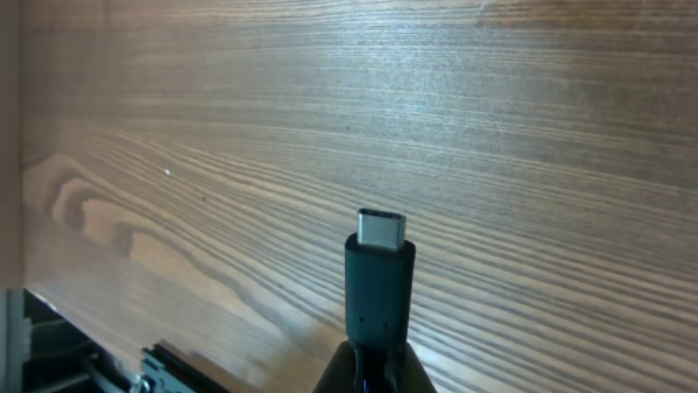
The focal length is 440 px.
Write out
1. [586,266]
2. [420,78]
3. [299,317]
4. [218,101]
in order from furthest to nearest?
[218,101] > [299,317] > [420,78] > [586,266]

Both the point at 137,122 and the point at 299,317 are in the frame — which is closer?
the point at 299,317

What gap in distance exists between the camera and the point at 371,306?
0.084m

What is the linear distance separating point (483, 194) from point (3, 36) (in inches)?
29.55

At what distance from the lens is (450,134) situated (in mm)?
286

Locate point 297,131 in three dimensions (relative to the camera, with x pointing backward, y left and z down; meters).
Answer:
(-0.367, 0.041, -0.053)

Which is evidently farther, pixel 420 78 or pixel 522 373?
pixel 420 78

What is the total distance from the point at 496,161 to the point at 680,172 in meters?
0.095

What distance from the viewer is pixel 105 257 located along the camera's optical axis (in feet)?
1.911

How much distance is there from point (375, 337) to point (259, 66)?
13.56 inches

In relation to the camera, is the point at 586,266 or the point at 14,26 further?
the point at 14,26

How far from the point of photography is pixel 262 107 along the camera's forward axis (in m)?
0.391

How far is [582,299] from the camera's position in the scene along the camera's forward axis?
243 millimetres

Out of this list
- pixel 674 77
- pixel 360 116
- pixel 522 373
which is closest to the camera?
pixel 674 77

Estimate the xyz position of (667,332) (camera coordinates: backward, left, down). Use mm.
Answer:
(-219, -167, 71)

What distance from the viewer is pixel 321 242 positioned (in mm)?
358

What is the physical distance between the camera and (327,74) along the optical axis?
34.5 centimetres

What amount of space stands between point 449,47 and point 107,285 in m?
0.526

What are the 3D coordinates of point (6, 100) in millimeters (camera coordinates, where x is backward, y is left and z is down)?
(-697, 516, -145)

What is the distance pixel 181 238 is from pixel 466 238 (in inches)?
12.51

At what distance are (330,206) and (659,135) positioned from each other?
0.222m

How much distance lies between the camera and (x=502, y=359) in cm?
27.4

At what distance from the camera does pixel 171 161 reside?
47.9 centimetres
